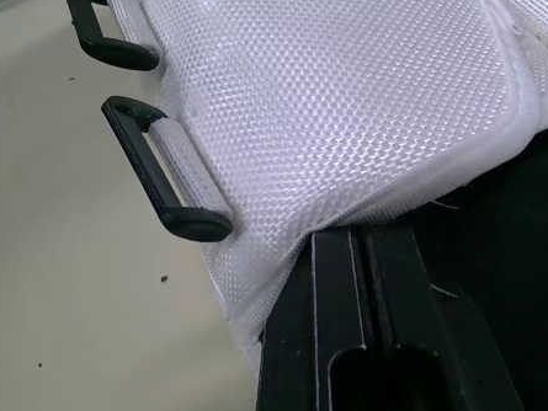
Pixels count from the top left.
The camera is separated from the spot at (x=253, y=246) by three inches.
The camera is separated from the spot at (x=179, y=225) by three inches.
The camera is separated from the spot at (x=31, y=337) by five inches.
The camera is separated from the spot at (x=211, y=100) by four inches.
